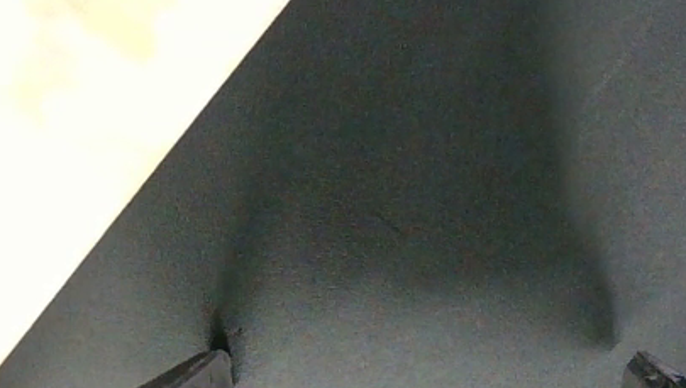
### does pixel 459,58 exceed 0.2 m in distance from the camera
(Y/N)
N

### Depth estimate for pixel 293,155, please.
It's about 0.130 m away.

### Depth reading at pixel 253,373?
Looks like 0.148 m.

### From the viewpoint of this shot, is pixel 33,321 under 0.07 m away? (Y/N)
N

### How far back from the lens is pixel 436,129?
Around 0.128 m.

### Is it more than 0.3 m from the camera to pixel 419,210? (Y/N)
N

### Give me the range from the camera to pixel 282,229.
Looks like 0.136 m.

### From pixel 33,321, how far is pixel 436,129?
I get 0.085 m.

